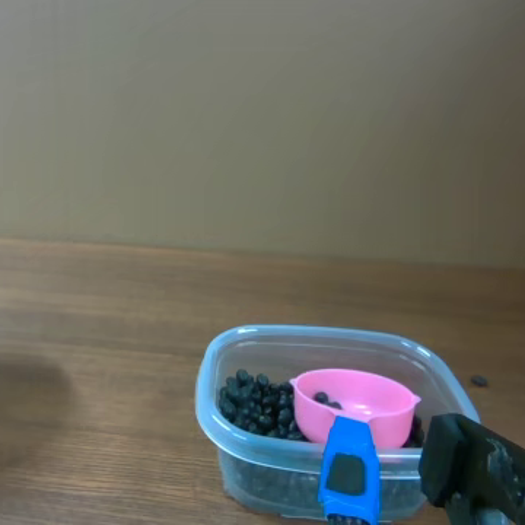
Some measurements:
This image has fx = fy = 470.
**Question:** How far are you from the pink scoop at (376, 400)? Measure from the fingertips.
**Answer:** The pink scoop at (376, 400) is 25.9 centimeters away.

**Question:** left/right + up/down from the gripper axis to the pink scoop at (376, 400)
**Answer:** It's 11.3 centimeters to the right and 14.7 centimeters down.

